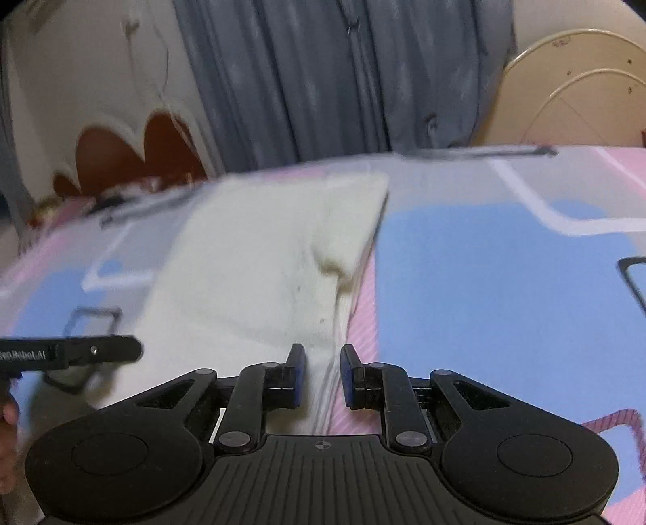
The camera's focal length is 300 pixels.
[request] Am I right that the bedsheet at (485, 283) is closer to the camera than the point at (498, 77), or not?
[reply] Yes
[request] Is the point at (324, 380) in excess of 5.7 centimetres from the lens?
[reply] Yes
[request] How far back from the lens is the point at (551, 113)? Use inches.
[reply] 33.5 inches
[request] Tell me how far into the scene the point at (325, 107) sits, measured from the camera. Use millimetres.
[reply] 1041 millimetres
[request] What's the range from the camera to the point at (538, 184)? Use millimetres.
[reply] 272 millimetres
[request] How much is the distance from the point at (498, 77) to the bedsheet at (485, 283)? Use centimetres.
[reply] 108.2 centimetres
